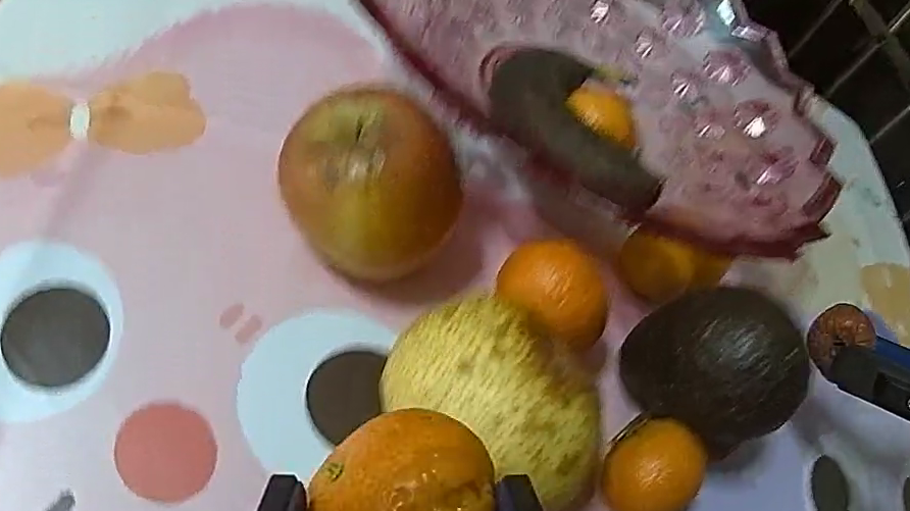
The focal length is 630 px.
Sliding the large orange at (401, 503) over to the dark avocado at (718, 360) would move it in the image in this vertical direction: up.
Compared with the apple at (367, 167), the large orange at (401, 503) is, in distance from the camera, closer.
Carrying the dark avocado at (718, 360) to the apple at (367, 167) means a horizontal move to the left in the frame.
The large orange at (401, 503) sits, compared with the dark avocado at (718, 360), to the left in the photo.
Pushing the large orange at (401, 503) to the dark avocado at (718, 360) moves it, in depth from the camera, farther
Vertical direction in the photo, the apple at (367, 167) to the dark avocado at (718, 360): down.
